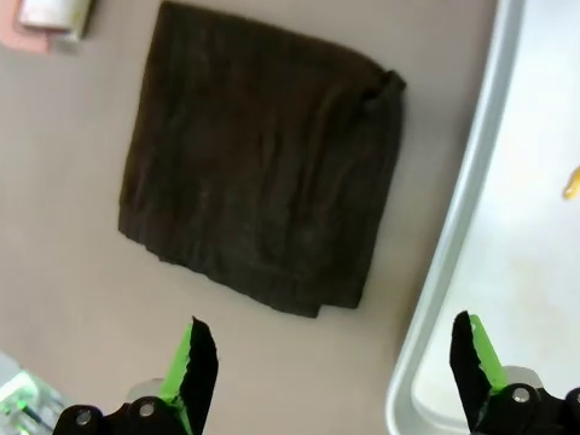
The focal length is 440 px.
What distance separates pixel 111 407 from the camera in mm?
349

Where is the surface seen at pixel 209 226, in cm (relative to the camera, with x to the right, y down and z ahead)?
(-5.0, 0.6, 27.2)

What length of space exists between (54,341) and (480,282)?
356mm

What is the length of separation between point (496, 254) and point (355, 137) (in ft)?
0.346

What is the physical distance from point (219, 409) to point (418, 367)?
0.155m

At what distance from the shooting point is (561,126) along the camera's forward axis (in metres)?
0.210

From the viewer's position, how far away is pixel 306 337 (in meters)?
0.279

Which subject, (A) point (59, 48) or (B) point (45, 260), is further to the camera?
(B) point (45, 260)

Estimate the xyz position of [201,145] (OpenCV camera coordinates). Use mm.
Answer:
(-55, -44, 265)

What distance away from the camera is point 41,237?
1.102ft

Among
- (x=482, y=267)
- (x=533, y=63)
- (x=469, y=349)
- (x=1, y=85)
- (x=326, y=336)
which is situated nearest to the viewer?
(x=469, y=349)

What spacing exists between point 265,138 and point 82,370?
27.1cm

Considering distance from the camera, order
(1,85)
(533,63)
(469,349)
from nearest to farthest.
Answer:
(469,349) < (533,63) < (1,85)

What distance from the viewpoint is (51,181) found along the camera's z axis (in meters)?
0.322

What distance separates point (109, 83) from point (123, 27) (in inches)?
1.68

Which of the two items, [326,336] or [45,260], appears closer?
[326,336]

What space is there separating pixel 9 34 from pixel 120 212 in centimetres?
15.3

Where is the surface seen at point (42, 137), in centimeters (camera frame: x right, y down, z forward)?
(-20.4, -6.4, 31.8)

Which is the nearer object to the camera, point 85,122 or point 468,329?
point 468,329

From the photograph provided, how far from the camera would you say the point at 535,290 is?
0.229 metres

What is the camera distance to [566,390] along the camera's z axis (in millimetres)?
232

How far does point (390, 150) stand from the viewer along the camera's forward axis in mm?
237

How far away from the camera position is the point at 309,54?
0.773ft
